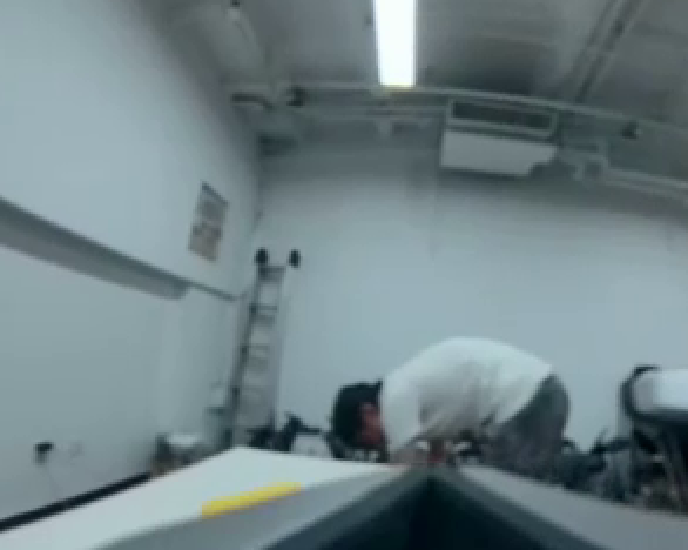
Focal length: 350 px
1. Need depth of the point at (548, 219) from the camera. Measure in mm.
3213 mm
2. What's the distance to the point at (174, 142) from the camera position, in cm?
244.8 cm
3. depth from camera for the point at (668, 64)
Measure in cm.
213.4 cm
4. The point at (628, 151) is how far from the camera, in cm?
293.8 cm
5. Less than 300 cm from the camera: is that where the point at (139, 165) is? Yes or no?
yes
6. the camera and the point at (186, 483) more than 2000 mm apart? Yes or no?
no
